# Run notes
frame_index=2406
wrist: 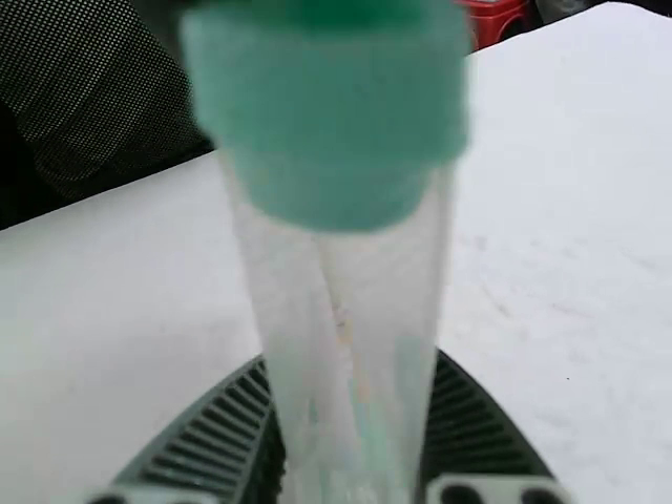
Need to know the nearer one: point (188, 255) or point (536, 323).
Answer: Point (536, 323)
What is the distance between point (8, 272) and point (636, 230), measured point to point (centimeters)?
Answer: 45.9cm
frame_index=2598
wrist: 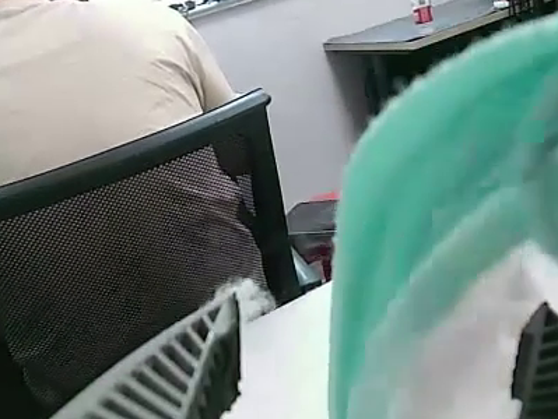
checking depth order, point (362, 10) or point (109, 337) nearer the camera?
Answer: Point (109, 337)
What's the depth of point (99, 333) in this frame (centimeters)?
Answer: 70.1cm
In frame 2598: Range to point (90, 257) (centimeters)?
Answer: 64.5cm
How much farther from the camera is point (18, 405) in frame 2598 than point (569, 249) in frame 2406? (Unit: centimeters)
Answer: 42.1cm
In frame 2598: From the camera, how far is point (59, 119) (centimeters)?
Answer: 73.1cm
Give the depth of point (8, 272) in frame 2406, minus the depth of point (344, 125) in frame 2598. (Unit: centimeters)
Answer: -225.9cm
